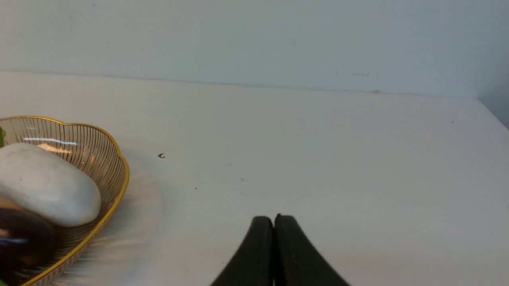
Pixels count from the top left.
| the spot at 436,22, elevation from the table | 0.113 metres |
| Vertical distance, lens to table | 0.244 metres |
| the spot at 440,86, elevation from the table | 0.018 metres |
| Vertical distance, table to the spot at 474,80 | 0.031 metres |
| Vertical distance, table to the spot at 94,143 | 0.027 metres |
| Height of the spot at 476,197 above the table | 0.000 metres |
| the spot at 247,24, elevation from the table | 0.096 metres |
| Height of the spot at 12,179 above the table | 0.048 metres |
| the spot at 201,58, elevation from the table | 0.041 metres |
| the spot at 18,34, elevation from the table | 0.060 metres |
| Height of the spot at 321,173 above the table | 0.000 metres |
